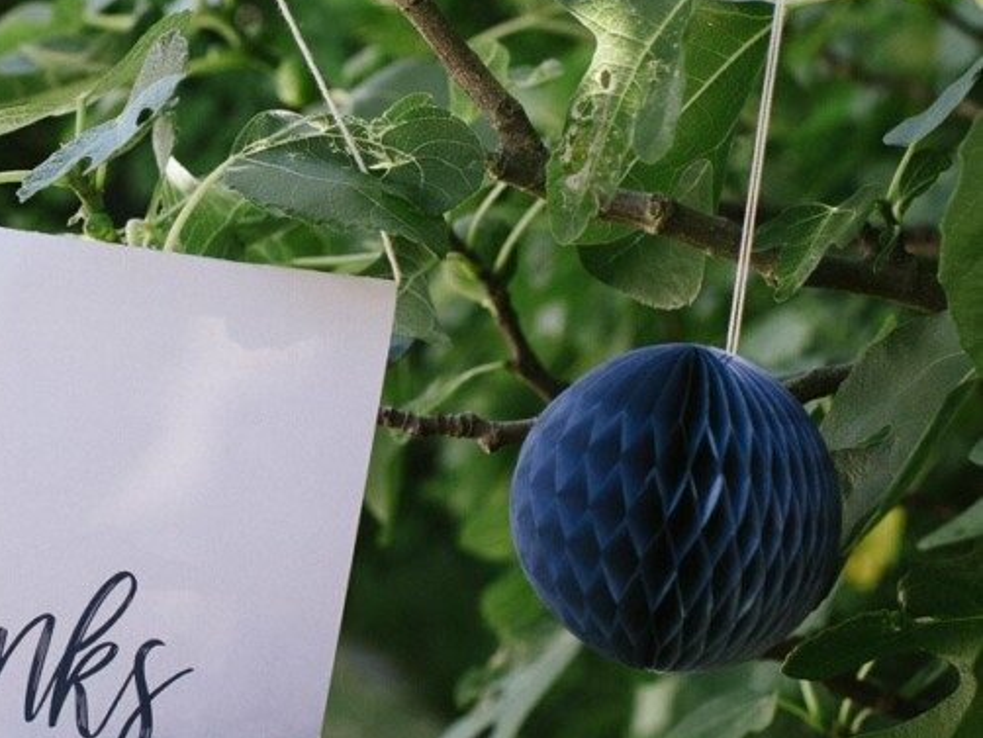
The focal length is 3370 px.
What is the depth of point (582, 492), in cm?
94.2
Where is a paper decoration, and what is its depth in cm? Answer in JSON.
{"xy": [8, 605], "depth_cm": 97.4}
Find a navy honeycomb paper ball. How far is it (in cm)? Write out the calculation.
Location: (676, 509)
Edges: (535, 425), (821, 594)
Size in the image = √((821 - 535)² + (594 - 425)²) = 332 px
Actual size ≈ 9.2 cm
Depth = focal length × actual size / size in the image = 3370 × 9.2 / 332 = 93.4 cm
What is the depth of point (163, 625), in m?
0.98
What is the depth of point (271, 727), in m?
0.99
